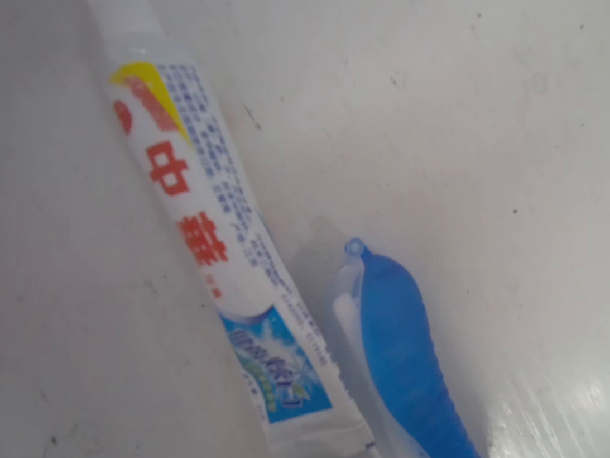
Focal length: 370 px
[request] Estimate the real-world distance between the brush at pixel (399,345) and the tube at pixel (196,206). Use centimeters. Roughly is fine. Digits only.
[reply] 5
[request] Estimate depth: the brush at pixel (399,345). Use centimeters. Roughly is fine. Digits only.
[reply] 9
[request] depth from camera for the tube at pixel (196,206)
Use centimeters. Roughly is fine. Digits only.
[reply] 9
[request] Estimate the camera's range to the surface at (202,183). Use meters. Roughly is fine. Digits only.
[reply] 0.09
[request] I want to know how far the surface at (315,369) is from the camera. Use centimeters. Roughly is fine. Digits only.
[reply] 8
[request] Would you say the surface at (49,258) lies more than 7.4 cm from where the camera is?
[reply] Yes.
